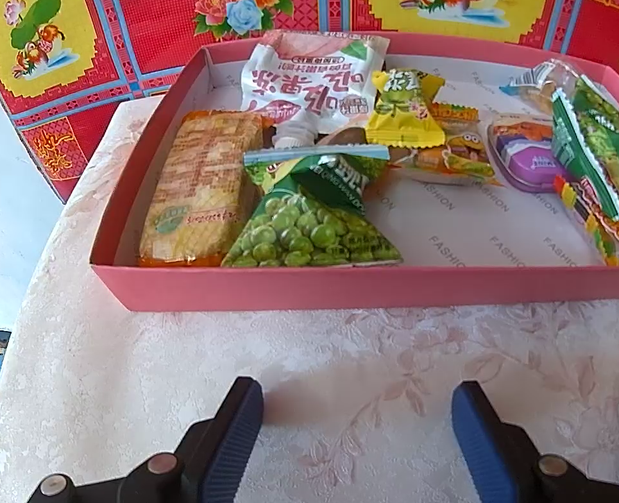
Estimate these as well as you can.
[request] Given 10 inches, is the white pouch at 305,78 nearer the camera than that? Return a boolean.
[reply] true
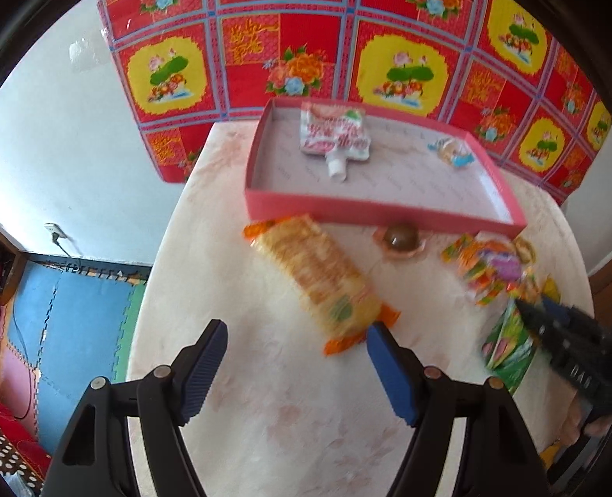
[request] Given 4 inches, is the pink shallow box at 384,213 nearer the camera than that? Return a boolean.
[reply] false
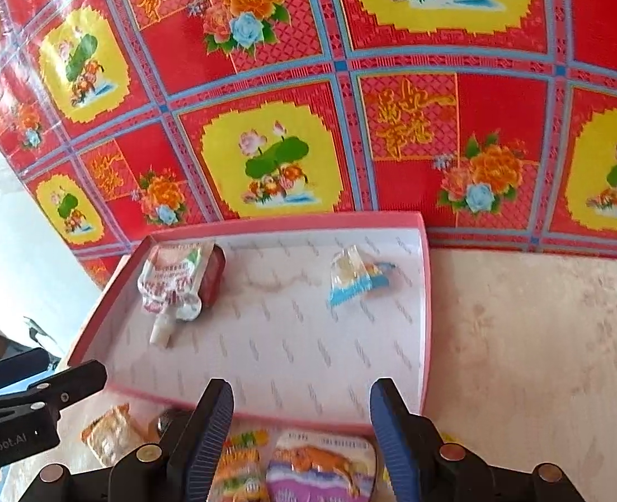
[request] Given 2.9 inches, is the purple packet at 323,474 nearer the camera than that? Return a boolean.
[reply] false
